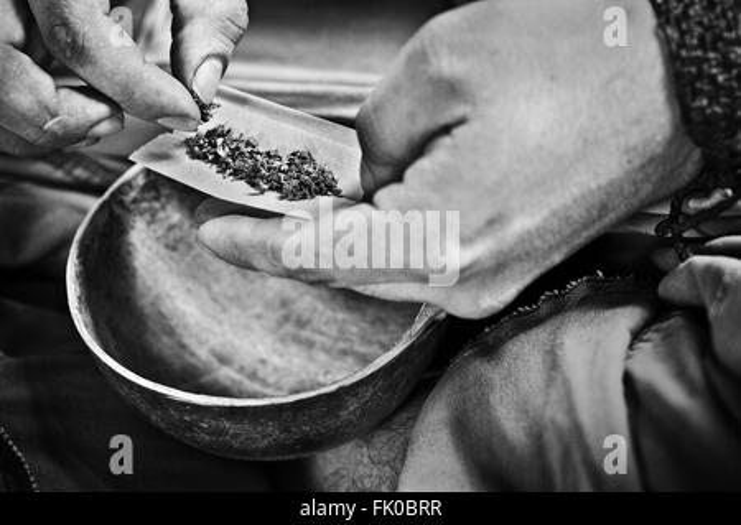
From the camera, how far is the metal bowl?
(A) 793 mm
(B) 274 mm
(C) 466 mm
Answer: (C)
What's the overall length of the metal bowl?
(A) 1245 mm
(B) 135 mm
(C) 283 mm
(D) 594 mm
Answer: (B)
